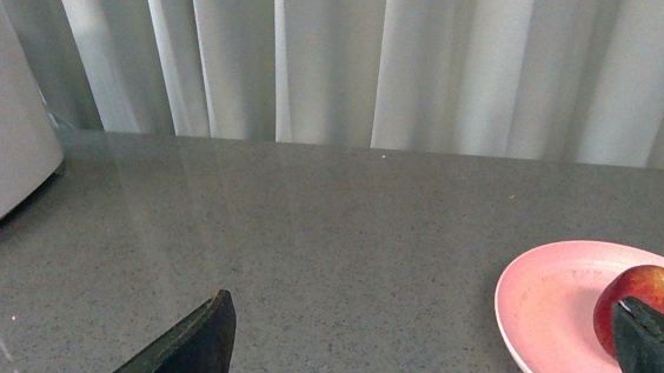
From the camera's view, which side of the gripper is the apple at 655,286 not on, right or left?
left
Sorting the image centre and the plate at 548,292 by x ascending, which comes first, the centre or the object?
the centre
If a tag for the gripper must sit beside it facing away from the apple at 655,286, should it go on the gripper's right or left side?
left
